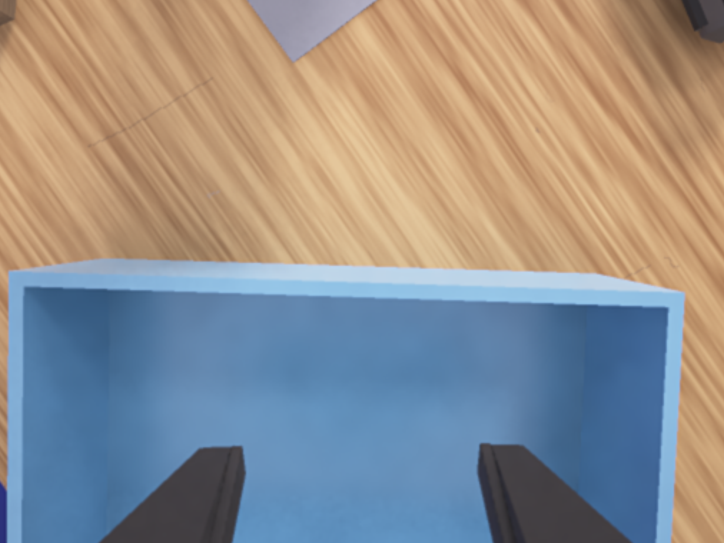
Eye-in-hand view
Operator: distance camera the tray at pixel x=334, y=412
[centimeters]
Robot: about 16.6 centimeters
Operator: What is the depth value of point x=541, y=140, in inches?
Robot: about 6.4 inches
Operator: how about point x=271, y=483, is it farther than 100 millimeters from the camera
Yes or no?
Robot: yes
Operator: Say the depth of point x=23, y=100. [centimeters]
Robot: about 16.2 centimeters
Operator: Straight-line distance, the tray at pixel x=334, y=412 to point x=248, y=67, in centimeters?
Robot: about 9.2 centimeters
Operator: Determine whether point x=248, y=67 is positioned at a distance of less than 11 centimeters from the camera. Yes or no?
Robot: no
